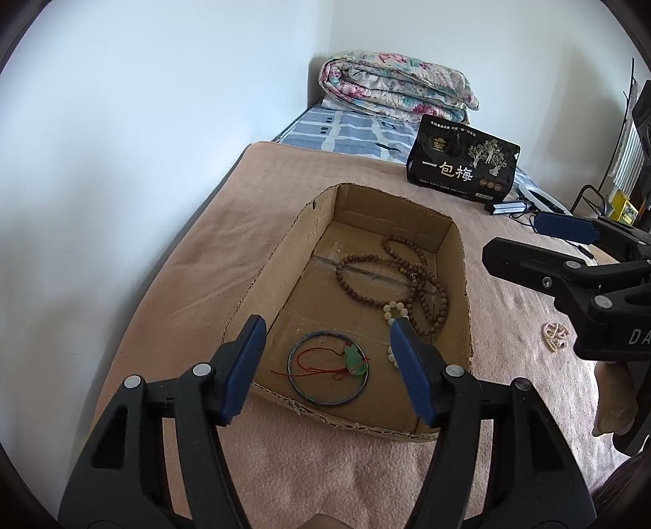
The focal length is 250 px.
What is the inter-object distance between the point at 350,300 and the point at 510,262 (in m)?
0.183

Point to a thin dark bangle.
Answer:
[299, 391]

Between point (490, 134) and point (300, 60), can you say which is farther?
point (490, 134)

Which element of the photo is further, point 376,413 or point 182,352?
point 182,352

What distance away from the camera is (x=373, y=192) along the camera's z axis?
0.309 metres

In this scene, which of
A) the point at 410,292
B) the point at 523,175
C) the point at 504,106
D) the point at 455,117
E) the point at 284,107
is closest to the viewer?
the point at 410,292

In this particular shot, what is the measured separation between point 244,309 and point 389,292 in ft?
0.521

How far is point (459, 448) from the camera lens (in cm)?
4.2

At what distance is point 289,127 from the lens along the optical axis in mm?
748

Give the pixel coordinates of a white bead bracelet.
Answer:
[394, 311]

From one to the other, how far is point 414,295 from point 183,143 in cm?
35.8

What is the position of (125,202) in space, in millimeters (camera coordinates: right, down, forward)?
(-218, -59, 203)

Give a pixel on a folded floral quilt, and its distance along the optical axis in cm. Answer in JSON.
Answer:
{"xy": [395, 86], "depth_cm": 88.4}

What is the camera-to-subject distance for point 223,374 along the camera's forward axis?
0.071m

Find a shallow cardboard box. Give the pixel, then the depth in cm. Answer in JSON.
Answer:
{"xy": [281, 261], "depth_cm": 22.8}

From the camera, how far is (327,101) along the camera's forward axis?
0.966m

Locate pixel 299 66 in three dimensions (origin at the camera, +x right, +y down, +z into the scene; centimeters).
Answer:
(-9.7, -69.0, 71.7)

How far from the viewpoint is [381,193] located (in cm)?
30.7

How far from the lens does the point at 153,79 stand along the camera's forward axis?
178mm

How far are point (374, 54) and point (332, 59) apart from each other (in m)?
0.186

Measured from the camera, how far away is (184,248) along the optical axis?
28.7 cm
